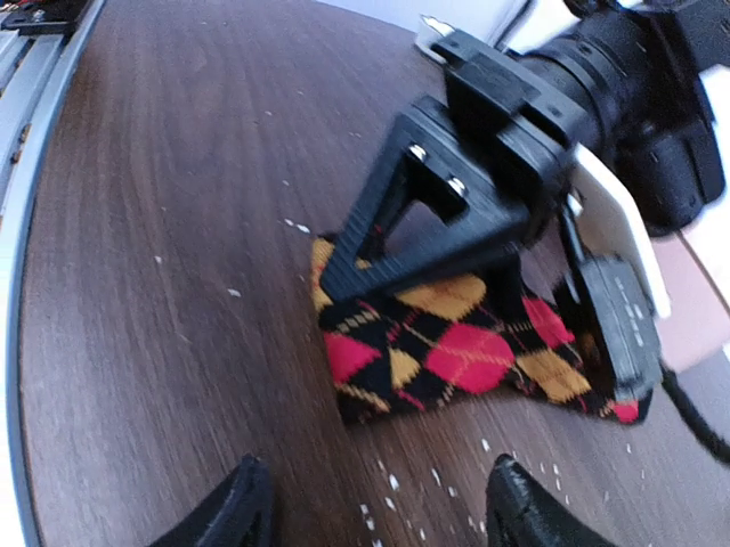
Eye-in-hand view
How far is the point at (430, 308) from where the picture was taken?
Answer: approx. 0.18 m
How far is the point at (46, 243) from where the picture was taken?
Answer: approx. 0.11 m
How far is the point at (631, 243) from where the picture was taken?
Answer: approx. 0.12 m
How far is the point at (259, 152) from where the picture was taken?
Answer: approx. 0.20 m
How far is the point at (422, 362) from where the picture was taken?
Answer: approx. 0.15 m
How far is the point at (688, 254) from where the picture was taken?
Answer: approx. 0.24 m
